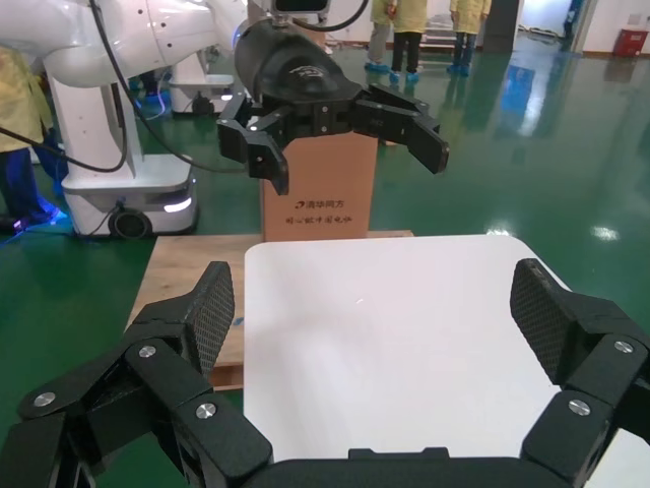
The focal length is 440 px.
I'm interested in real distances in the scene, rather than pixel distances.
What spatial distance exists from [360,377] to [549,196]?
8.944ft

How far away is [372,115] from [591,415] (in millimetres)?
283

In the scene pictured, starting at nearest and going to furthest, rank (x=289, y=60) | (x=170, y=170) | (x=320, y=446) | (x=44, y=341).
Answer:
(x=289, y=60) → (x=320, y=446) → (x=44, y=341) → (x=170, y=170)

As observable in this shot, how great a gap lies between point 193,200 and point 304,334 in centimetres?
193.5

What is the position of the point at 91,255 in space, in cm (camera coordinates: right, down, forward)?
(-114.3, 5.8, 223.1)

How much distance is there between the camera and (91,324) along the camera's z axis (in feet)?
5.938

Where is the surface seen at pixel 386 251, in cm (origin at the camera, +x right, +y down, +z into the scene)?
(12.2, 1.5, 86.5)

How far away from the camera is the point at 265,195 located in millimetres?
1630

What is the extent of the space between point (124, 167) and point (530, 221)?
7.475 feet

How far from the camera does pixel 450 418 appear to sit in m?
0.550

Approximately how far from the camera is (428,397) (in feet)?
1.896

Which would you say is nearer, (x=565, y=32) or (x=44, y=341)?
(x=44, y=341)

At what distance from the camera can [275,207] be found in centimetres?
166.3

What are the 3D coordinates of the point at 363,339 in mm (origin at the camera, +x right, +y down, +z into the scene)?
(59, 144, 668)

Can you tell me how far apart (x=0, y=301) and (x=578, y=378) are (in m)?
2.364

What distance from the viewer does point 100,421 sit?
0.308 feet

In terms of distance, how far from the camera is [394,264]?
32.47 inches

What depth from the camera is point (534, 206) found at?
275.9cm

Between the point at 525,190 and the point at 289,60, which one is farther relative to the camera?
the point at 525,190

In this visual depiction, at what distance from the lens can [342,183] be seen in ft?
5.432

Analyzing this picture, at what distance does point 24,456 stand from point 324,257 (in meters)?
0.778

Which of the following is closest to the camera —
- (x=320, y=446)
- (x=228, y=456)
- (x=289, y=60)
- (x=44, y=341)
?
(x=228, y=456)

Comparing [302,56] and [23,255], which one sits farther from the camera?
[23,255]
